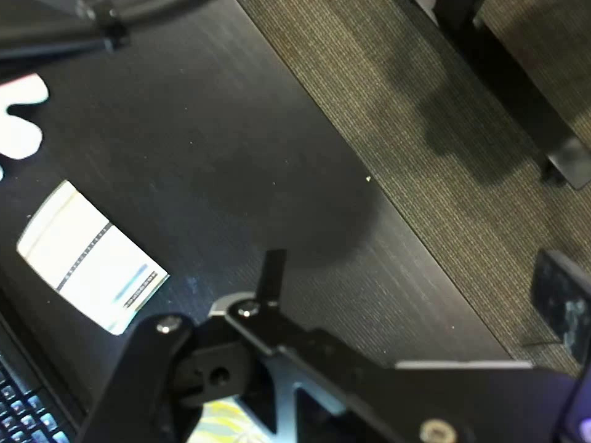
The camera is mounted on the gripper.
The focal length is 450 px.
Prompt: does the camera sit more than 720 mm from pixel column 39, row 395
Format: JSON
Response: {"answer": false}

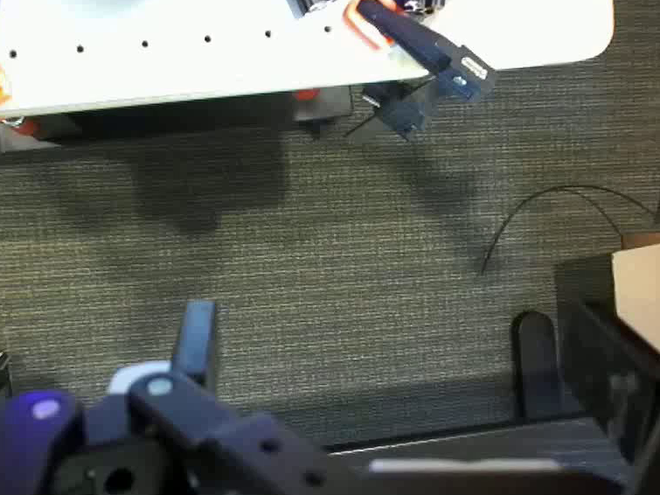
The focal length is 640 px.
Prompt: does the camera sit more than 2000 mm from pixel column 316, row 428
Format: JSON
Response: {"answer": false}

